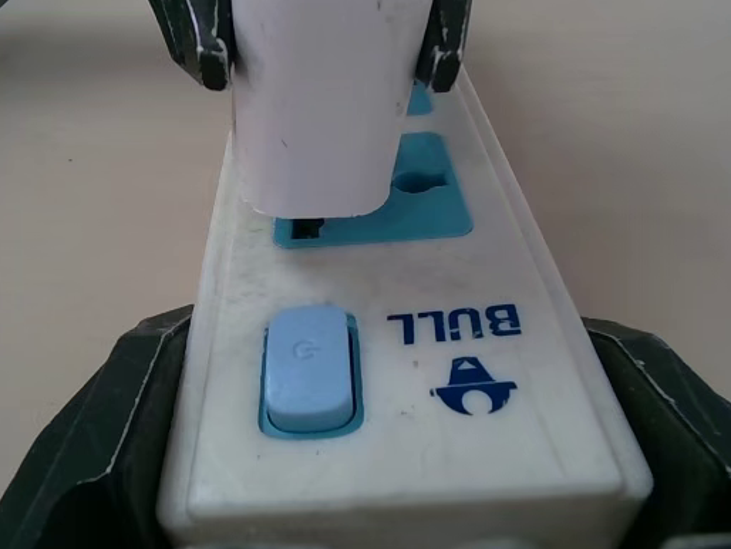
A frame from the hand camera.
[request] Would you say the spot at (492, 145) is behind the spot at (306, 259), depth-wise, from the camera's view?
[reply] yes
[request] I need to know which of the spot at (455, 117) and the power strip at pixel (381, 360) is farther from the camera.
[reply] spot at (455, 117)
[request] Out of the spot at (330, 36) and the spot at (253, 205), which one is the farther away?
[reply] spot at (253, 205)
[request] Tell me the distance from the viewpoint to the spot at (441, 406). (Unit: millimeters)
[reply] 71
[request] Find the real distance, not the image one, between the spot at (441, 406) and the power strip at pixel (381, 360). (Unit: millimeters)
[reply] 10
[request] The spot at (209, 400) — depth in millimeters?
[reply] 70
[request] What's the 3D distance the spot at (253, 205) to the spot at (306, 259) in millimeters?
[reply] 12
